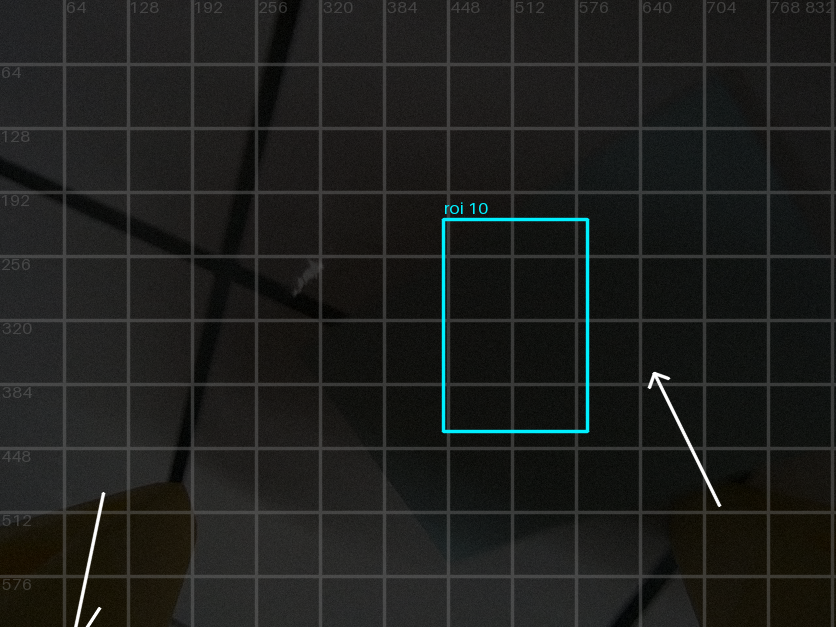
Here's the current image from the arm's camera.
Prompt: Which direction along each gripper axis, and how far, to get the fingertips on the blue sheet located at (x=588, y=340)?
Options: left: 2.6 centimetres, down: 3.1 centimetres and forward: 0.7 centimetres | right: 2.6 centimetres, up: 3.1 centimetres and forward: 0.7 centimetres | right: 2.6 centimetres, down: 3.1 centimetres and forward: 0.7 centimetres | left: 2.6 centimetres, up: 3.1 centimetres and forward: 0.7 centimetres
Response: right: 2.6 centimetres, up: 3.1 centimetres and forward: 0.7 centimetres

